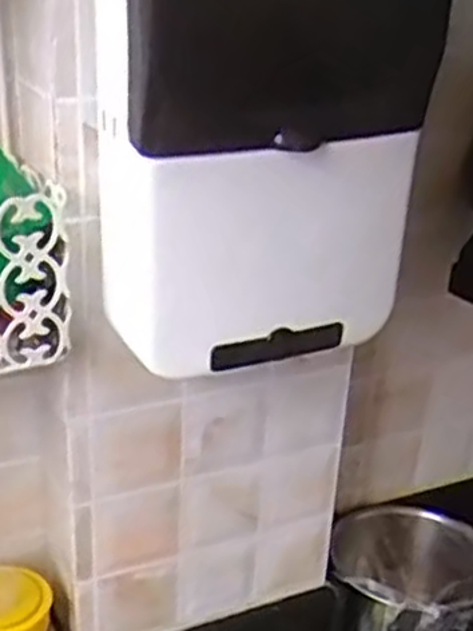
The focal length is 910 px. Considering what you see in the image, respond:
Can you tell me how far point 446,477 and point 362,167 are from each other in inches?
21.80

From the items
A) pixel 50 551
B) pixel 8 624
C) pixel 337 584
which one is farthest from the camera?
pixel 337 584

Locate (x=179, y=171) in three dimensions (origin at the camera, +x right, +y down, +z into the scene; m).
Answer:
(-0.033, -0.081, 0.522)

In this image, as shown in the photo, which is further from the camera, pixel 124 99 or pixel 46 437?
pixel 46 437

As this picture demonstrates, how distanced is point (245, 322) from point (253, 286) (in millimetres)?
24

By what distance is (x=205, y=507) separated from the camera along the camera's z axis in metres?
0.742

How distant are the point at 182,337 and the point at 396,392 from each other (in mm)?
435

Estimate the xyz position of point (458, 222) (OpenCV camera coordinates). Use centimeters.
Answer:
(19.4, -8.0, 82.0)

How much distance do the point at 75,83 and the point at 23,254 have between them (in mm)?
108

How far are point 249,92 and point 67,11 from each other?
136 millimetres

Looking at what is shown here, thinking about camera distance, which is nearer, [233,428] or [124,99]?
[124,99]

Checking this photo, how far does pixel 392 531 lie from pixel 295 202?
1.676 ft

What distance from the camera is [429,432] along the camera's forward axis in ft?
3.303

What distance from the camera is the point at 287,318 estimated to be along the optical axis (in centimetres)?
60.0

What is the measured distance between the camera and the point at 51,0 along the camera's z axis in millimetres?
534

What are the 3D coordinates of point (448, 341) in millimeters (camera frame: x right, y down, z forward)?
(215, 27, 942)

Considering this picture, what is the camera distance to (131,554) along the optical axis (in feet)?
2.360

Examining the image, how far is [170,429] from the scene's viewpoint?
694 mm

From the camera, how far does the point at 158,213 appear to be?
0.531m

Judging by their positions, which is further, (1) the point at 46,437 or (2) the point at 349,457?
(2) the point at 349,457

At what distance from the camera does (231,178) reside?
21.33 inches

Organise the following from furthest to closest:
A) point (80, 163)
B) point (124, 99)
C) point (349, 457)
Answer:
point (349, 457)
point (80, 163)
point (124, 99)

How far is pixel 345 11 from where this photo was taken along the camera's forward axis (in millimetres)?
535
